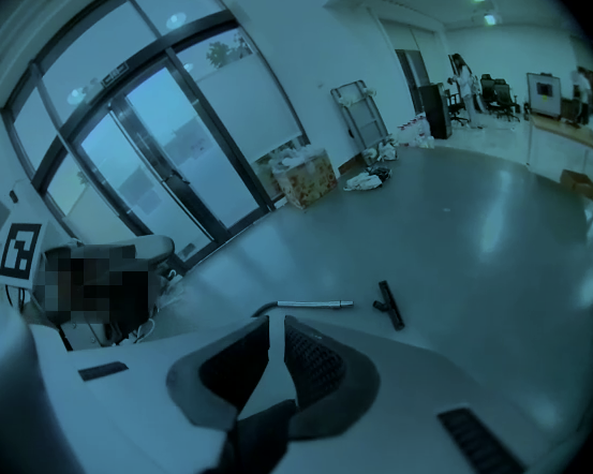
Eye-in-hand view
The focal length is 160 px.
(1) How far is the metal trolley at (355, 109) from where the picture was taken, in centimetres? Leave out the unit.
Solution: 180
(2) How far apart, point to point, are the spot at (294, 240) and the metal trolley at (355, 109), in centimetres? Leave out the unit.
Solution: 192
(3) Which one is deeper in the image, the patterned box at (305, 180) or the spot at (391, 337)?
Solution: patterned box at (305, 180)
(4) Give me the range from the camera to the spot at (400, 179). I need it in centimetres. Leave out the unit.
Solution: 157
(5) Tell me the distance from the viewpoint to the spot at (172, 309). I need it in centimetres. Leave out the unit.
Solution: 151
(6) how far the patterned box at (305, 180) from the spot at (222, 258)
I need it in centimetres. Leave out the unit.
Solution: 138
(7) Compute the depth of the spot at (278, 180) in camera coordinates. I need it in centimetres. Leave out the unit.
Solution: 198
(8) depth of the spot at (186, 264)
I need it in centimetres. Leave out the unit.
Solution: 197
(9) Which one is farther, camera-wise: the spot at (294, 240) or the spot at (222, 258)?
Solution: spot at (222, 258)
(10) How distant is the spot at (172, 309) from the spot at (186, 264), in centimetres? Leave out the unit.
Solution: 68
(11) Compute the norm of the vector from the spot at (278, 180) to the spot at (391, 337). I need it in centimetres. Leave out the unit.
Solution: 191
